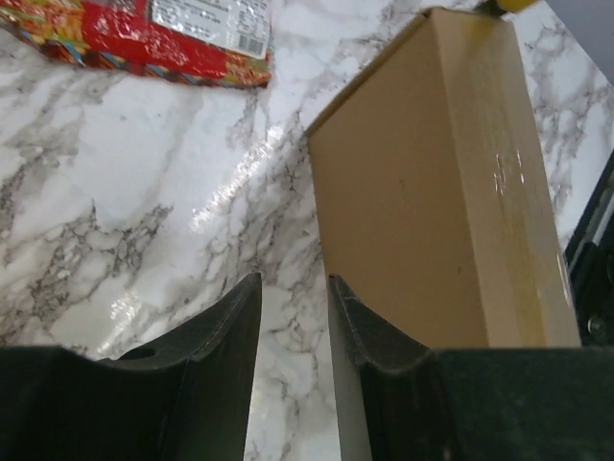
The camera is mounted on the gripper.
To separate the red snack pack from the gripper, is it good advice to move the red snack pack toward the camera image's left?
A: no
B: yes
B
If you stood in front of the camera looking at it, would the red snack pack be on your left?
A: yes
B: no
B
